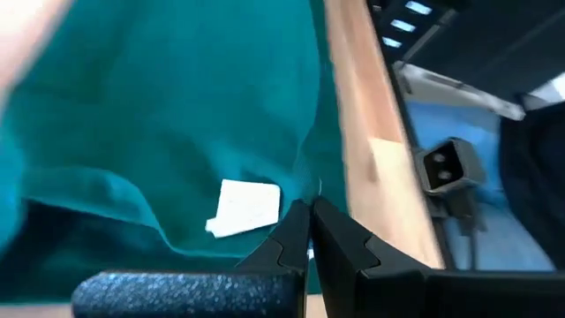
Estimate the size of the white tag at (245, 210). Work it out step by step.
Actual size ≈ 4.4 cm
Edges: (218, 208), (278, 214)
Size in pixels = √((278 − 218)² + (214 − 208)²) = 60 px
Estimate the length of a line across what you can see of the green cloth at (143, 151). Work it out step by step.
Actual size ≈ 23.7 cm
Edges: (20, 151), (341, 151)
Size in pixels = 341 − 20 = 321 px
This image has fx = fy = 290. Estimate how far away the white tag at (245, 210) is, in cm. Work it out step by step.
Distance = focal length × actual size / size in pixels = 290 × 4.4 / 60 = 21.3 cm
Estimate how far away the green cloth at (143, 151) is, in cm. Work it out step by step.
Distance = focal length × actual size / size in pixels = 290 × 23.7 / 321 = 21.4 cm
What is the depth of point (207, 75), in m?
0.254
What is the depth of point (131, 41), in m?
0.238
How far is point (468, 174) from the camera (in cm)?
25.1
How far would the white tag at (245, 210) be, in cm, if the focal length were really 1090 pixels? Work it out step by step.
Distance = focal length × actual size / size in pixels = 1090 × 4.4 / 60 = 79.9 cm
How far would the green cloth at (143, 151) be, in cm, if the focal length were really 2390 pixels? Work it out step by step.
Distance = focal length × actual size / size in pixels = 2390 × 23.7 / 321 = 176.5 cm
